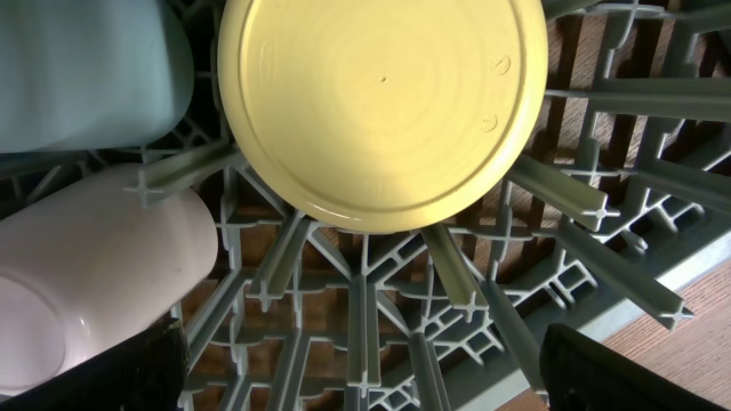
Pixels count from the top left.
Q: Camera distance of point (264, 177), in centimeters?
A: Around 12.0 centimeters.
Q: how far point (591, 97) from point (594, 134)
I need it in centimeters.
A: Around 1.9 centimeters.
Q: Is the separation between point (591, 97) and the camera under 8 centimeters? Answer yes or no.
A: No.
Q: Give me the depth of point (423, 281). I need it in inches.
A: Around 8.7 inches.
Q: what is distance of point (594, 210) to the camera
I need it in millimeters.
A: Around 120 millimeters.
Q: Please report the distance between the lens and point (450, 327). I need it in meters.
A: Around 0.228 meters.
